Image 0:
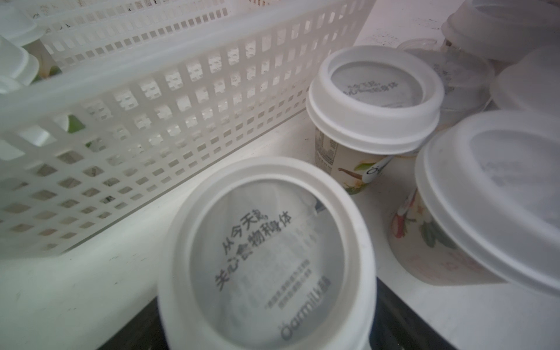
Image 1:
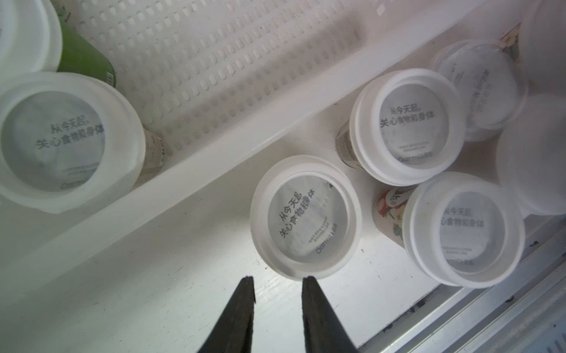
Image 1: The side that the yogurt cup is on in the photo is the right.
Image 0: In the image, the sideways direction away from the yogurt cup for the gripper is left.
